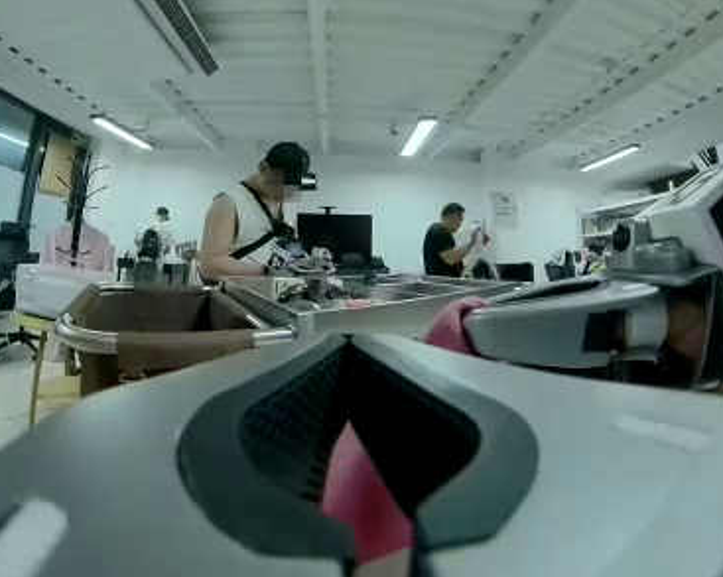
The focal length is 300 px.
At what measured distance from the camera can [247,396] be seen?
74 mm

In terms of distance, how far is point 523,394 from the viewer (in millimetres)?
74

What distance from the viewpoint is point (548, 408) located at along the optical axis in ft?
0.224

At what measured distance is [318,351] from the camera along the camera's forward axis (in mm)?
102

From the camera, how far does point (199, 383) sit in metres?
0.077

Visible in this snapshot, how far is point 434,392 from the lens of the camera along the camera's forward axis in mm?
78

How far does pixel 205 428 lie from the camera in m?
0.062

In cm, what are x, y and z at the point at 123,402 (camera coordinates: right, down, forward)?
(-5.6, 3.2, 6.3)

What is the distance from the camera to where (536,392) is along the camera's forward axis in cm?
7.4

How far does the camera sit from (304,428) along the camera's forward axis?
0.095 metres
